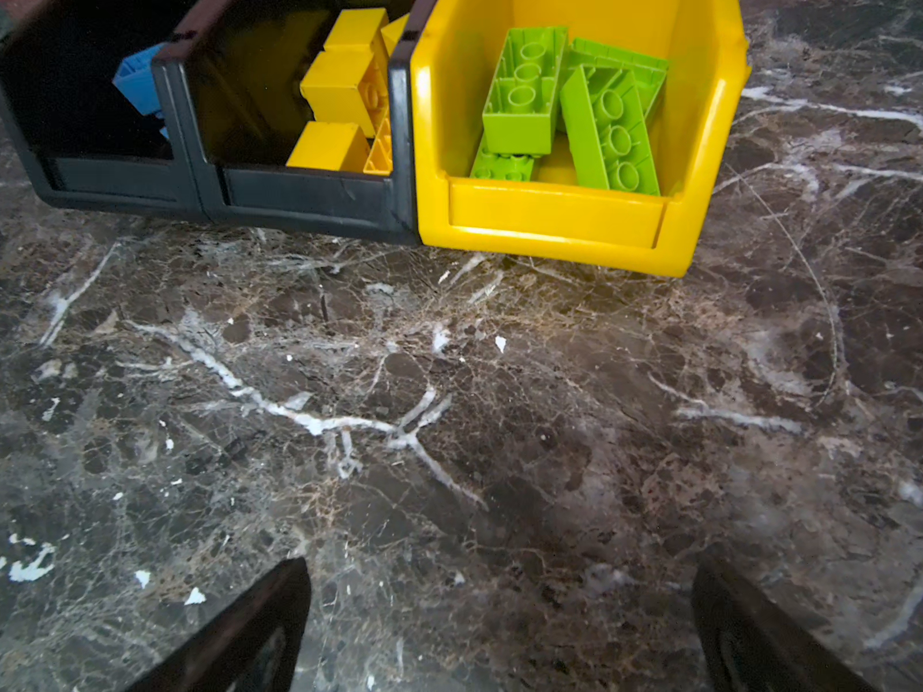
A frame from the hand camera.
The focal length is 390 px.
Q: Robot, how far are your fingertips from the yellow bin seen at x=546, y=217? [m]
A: 0.130 m
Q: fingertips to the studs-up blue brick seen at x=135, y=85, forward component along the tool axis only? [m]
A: 0.215 m
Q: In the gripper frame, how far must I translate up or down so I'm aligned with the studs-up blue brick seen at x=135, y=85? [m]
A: 0.120 m up
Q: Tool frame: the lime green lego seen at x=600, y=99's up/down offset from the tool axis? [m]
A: 0.107 m up
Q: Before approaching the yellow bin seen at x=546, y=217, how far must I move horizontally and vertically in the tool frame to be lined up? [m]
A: 0.023 m right, 0.063 m up
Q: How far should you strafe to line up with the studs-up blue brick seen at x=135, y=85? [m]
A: 0.213 m left
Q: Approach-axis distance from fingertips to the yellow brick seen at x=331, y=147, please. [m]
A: 0.170 m
